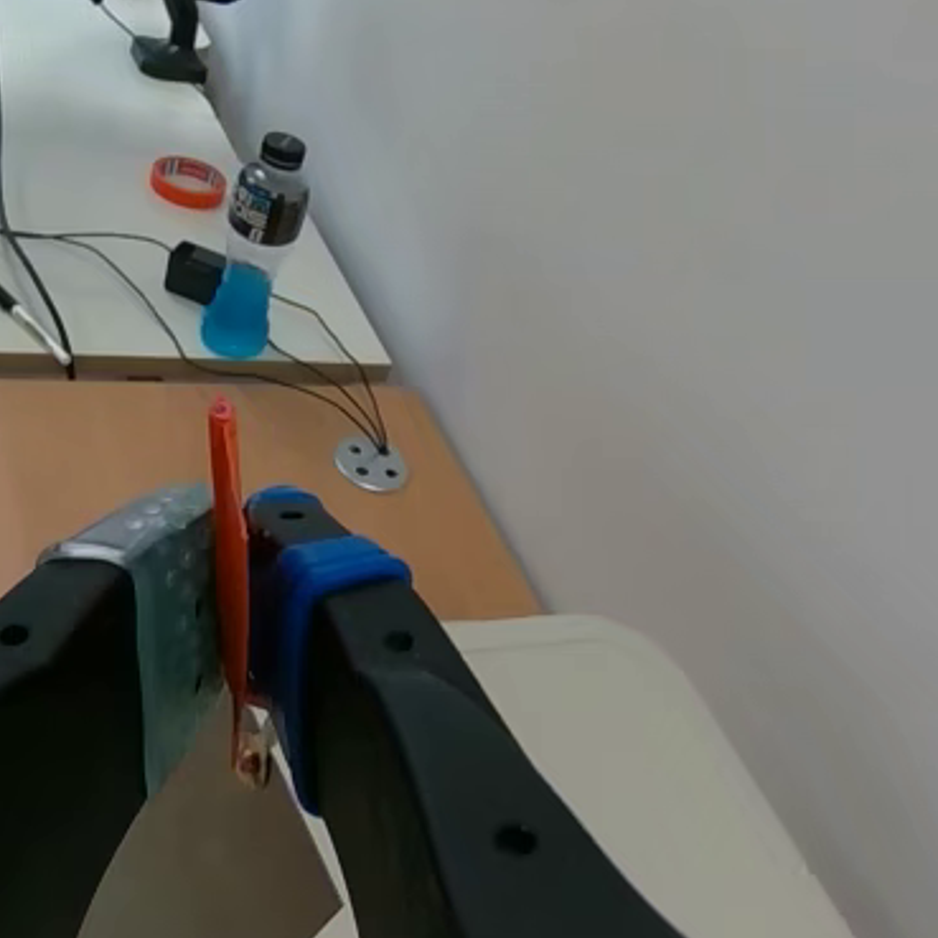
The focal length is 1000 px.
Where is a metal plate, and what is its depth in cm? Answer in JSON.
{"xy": [377, 471], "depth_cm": 94.3}
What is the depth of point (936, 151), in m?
0.542
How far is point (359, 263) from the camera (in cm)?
116.6
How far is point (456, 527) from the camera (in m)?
0.918
